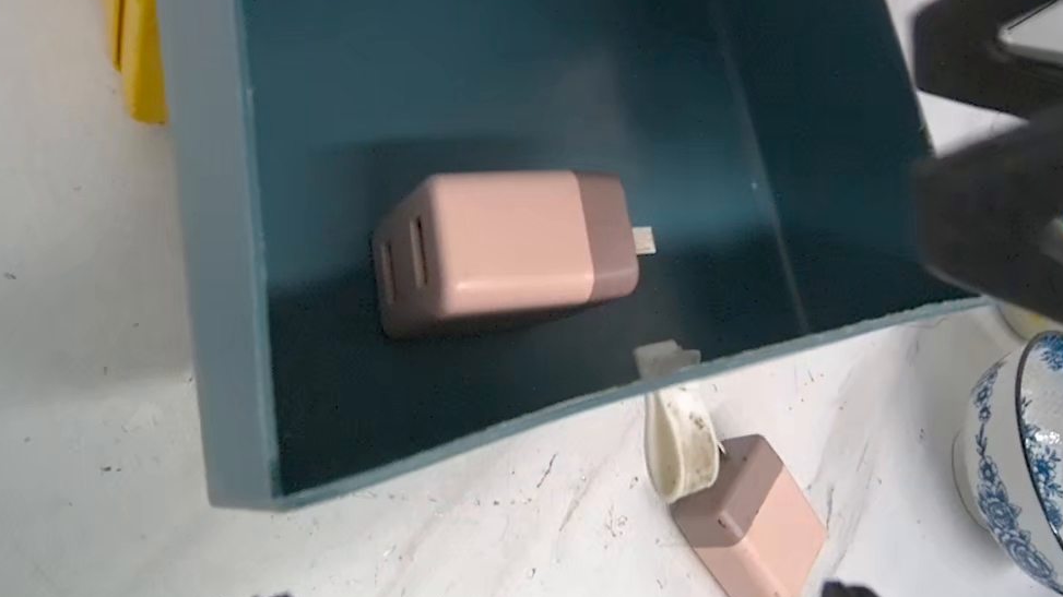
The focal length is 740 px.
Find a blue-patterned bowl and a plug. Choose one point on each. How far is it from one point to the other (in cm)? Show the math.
Blue-patterned bowl: at (1028, 489), depth: about 31.9 cm
Plug: at (496, 248), depth: about 13.2 cm
Gap in the image plane: about 24.5 cm
Depth gap = 31.9 - 13.2 = 18.7 cm
Distance = sqrt(gap in the image plane^2 + depth gap^2) = sqrt(24.5^2 + 18.7^2) = 30.8 cm
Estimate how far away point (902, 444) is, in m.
0.368
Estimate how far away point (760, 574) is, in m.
0.259
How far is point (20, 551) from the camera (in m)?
0.174
